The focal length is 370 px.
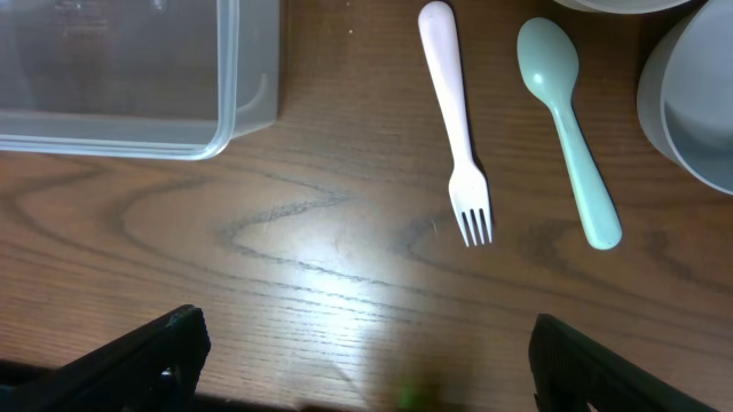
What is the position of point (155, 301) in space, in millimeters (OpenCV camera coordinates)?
(-178, 83, 316)

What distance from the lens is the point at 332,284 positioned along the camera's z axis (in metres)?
0.291

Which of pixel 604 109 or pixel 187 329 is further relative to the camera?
pixel 604 109

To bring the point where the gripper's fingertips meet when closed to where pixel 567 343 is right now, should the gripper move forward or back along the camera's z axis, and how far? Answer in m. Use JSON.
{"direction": "back", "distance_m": 0.018}

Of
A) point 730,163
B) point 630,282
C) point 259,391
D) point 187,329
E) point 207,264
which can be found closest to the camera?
point 187,329

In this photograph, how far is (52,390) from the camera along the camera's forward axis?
0.058 meters

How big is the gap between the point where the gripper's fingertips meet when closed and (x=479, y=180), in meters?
0.183

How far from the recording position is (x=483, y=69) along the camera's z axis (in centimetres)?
23.9

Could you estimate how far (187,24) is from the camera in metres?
0.253

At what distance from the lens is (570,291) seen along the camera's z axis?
268 mm

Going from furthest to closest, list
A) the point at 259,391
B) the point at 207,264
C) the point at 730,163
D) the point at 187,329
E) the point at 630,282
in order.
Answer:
the point at 259,391 > the point at 207,264 > the point at 630,282 > the point at 730,163 > the point at 187,329

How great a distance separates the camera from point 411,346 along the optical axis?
0.295 metres

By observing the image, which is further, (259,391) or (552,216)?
(259,391)

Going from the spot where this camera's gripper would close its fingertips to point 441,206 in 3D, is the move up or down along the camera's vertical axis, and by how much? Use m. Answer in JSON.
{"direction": "up", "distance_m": 0.033}

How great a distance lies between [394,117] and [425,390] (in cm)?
22.1

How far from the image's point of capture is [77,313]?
0.329 m

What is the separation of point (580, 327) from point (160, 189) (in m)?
0.336

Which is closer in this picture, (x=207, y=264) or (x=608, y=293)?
(x=608, y=293)

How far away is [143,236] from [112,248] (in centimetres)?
3.3

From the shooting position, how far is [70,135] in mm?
252

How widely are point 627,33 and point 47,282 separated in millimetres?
483

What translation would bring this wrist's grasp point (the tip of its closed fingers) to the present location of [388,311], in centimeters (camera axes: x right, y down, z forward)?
(2.0, 4.9, 19.6)

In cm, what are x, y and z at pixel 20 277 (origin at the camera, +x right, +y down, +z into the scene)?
(-30.5, 6.5, 32.7)

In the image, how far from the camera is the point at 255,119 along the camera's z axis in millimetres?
246

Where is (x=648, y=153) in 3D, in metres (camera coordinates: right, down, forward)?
(0.186, -0.033, 0.239)

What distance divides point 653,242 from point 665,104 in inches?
3.60

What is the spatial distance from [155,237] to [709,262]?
0.408 meters
